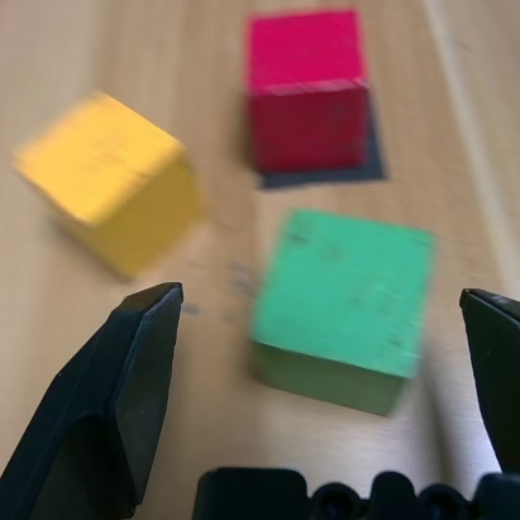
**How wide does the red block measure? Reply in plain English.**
Somewhere near 3.8 cm.

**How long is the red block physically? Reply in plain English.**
I'd guess 5.4 cm.

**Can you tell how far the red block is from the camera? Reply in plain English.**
I'd estimate 17.0 cm.

